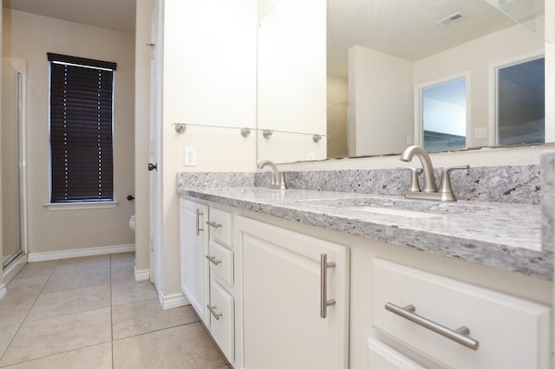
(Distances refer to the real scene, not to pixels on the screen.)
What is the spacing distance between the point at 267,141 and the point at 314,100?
0.47 meters

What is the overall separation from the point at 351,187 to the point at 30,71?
341 cm

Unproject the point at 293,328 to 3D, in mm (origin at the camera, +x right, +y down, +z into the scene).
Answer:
(41, 370, 790)

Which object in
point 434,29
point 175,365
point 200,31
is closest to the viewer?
point 434,29

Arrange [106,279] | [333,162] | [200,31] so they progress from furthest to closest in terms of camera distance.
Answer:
[106,279] > [200,31] > [333,162]

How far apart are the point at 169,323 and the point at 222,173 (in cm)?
95

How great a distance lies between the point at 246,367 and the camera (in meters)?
1.05

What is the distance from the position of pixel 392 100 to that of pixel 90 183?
329cm

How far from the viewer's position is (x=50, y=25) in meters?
3.12

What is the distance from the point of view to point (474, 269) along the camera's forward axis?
42 centimetres

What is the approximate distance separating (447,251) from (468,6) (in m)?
1.02

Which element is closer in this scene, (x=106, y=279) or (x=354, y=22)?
(x=354, y=22)

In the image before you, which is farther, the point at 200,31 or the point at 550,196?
the point at 200,31

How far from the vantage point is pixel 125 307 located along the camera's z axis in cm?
199

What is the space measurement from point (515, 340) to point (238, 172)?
1851 mm

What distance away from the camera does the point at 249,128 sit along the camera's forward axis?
2.15m

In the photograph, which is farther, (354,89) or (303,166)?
(303,166)

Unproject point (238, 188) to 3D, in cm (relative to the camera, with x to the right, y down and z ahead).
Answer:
(-26, 2, 201)

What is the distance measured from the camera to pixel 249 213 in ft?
3.40

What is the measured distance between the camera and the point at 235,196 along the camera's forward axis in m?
1.21

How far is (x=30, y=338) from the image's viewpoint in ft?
5.24

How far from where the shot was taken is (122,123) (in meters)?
3.47

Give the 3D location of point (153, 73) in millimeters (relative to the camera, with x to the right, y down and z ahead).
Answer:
(-969, -864, 2391)
